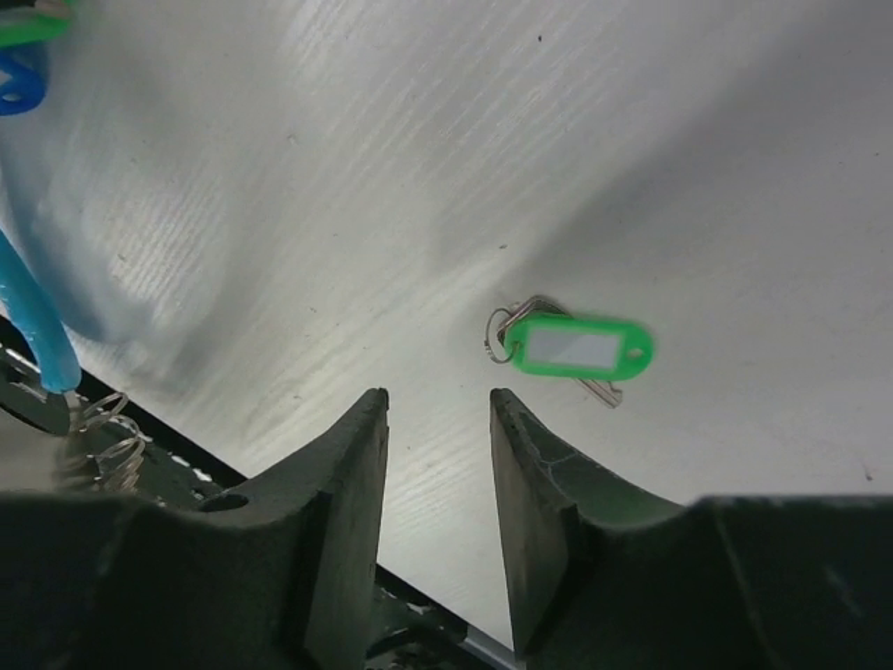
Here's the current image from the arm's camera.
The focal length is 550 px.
Prompt: Should you shift left or right to be lined up with the green tag at (556, 345)?
Response: To grasp the green tag at (556, 345), the jaws have to slide right.

Prompt: What advance is still needed to bring the fingertips level with the green tag at (556, 345)?
Response: Looking down the gripper's axis, the fingertips are behind the green tag at (556, 345) by 3.3 cm.

